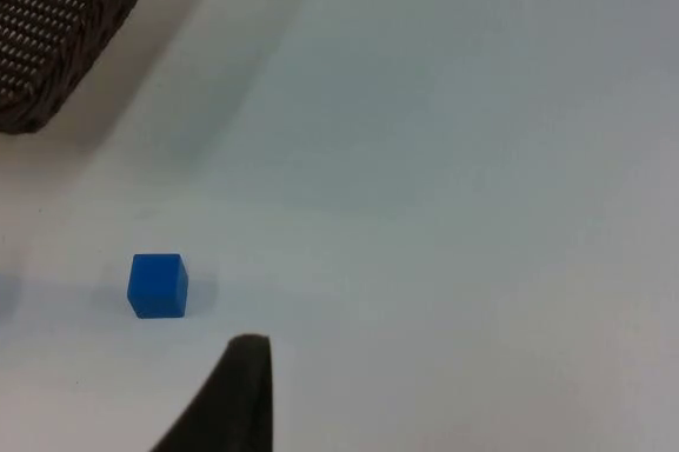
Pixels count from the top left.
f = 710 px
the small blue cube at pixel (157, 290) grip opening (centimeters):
3.7
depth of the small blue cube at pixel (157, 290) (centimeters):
42.8
